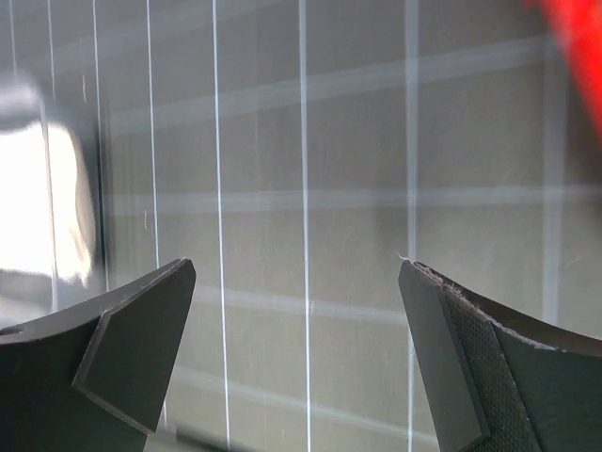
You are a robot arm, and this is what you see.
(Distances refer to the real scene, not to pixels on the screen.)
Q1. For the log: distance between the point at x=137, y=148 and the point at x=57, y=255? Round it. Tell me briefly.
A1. 17 cm or so.

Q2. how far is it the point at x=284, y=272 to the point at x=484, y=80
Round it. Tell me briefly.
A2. My estimate is 25 cm.

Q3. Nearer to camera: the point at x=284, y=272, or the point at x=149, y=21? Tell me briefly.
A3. The point at x=284, y=272 sits closer.

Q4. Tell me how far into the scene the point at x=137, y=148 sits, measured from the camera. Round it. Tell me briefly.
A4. Roughly 47 cm.

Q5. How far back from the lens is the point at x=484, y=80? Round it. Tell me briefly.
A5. Somewhere near 29 cm.

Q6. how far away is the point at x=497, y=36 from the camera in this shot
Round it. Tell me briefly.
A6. Maybe 28 cm.

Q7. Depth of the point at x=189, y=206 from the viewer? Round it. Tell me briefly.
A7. 44 cm, roughly.

